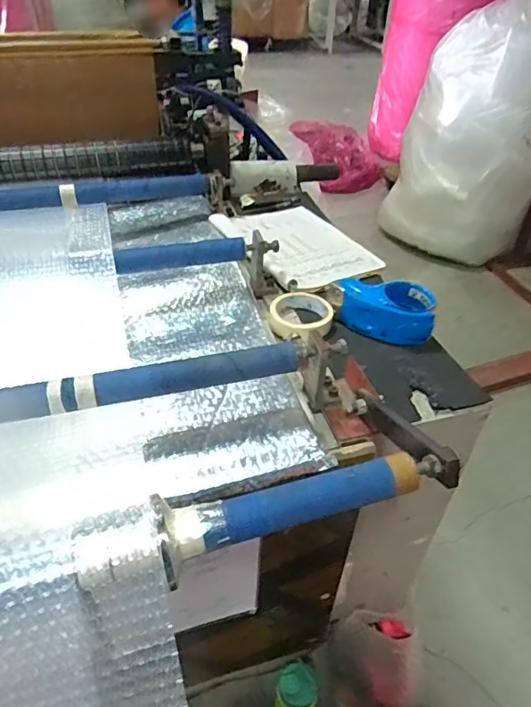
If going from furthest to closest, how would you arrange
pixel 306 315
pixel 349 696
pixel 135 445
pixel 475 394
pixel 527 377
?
pixel 527 377
pixel 349 696
pixel 306 315
pixel 475 394
pixel 135 445

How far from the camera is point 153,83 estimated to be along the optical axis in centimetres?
108.5

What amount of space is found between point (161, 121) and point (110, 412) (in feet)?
2.590

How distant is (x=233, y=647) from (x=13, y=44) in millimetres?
1286

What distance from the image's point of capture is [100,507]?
1.781 feet

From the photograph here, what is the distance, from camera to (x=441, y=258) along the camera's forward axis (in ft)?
7.910

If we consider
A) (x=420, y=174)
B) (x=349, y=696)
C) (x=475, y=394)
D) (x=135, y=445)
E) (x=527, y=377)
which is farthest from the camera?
(x=420, y=174)

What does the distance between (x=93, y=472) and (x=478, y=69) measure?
2144 mm

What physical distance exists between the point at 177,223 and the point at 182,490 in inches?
23.97

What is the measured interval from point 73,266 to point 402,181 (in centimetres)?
213.7

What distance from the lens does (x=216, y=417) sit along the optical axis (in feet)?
2.039

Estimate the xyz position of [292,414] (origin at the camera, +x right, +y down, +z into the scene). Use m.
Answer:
(0.033, 0.075, 0.627)

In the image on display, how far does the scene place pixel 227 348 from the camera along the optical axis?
71.8cm

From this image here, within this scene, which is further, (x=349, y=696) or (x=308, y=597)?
(x=349, y=696)

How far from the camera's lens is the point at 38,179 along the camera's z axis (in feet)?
3.310

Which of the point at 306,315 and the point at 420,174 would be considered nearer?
the point at 306,315

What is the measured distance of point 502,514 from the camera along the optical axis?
4.120 feet

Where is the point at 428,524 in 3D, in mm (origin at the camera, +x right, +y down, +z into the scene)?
(258, 272, 812)

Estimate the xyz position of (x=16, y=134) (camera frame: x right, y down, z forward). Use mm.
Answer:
(-543, -479, 1117)

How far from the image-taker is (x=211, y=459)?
0.578m

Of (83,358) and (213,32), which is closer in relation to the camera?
(83,358)

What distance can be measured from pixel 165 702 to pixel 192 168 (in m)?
0.966

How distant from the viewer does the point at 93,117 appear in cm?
111.6
